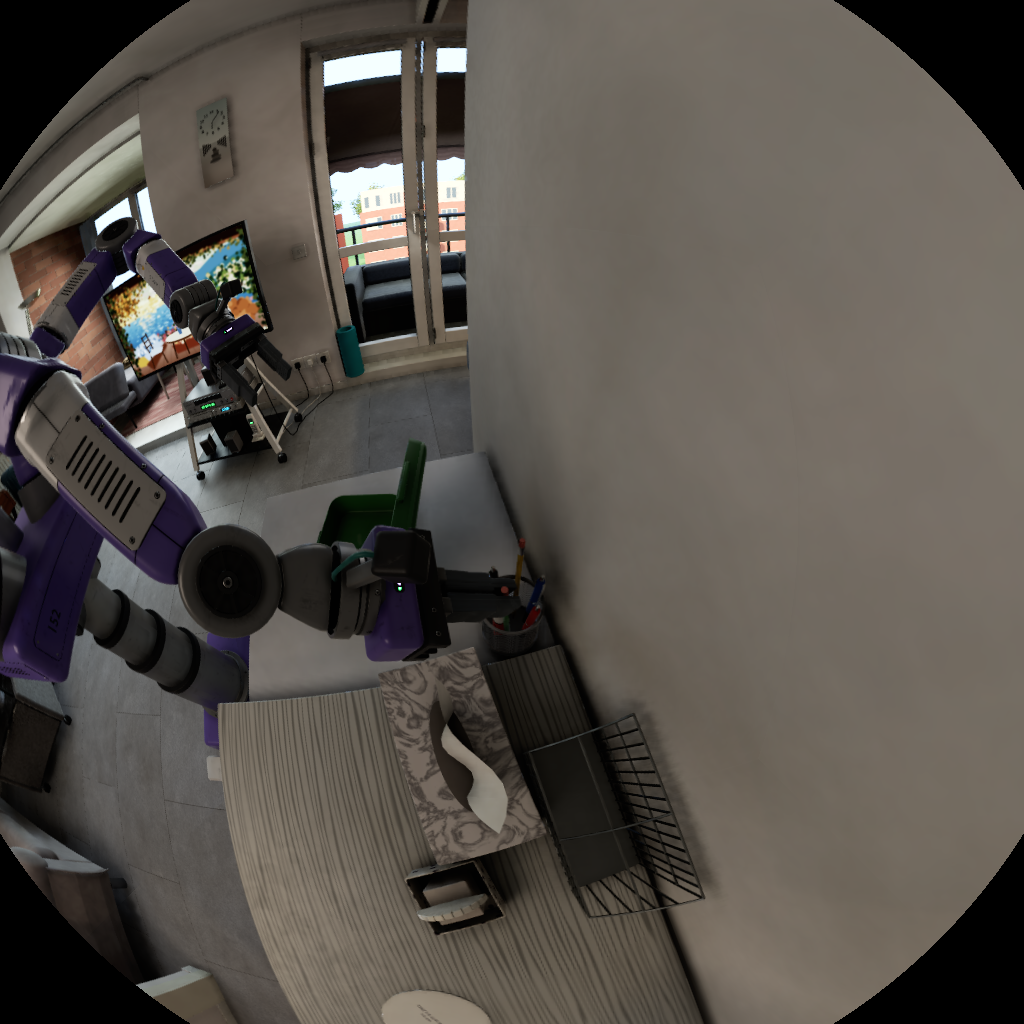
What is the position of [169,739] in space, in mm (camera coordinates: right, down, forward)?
(-1362, 904, 775)

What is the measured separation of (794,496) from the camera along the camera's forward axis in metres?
0.12

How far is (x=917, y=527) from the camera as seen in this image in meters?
0.06

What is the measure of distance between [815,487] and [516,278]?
384 millimetres

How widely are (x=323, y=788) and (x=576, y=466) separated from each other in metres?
0.50

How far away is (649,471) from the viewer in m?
0.22

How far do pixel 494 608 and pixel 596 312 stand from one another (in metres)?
0.24

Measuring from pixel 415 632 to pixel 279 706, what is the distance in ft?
1.19

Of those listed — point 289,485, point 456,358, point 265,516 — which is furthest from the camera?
point 456,358

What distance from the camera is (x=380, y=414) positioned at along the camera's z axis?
1999mm

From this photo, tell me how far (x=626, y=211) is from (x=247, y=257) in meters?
1.69

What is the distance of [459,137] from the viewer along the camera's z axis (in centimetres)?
188.0

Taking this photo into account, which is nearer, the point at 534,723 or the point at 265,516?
the point at 534,723

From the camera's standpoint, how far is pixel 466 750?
0.29 m

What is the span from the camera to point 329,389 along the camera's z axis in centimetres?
216.9

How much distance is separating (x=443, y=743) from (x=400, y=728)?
0.05m

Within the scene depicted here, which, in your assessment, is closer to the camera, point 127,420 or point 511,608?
point 511,608

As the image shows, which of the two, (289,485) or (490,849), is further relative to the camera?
(289,485)

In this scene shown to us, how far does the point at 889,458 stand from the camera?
0.229 ft

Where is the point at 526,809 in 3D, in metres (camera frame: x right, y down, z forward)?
(0.014, 0.293, 0.275)

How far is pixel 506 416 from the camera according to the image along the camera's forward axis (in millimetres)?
552

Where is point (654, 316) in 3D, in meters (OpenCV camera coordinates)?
(0.079, -0.109, 0.172)

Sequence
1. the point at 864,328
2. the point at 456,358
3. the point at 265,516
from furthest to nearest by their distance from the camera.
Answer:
the point at 456,358 → the point at 265,516 → the point at 864,328
